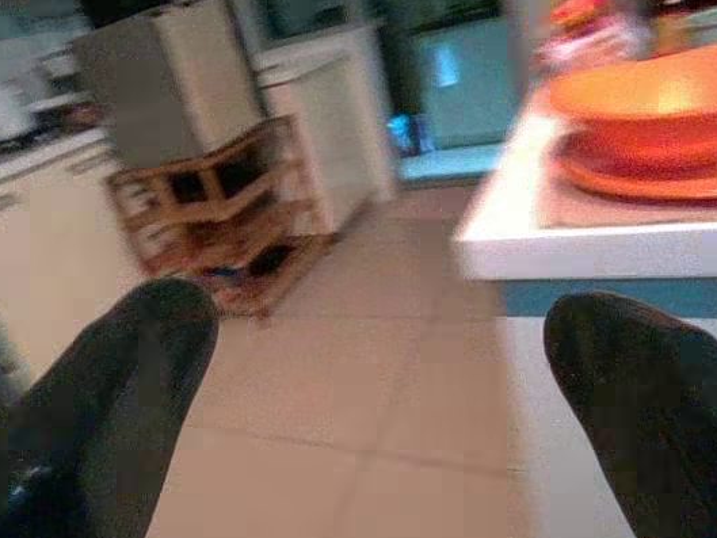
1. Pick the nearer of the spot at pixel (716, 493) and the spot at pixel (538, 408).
spot at pixel (716, 493)
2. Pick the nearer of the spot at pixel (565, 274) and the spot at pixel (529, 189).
spot at pixel (565, 274)
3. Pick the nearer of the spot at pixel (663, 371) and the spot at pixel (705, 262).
spot at pixel (663, 371)
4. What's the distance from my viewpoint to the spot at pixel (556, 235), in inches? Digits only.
14.3
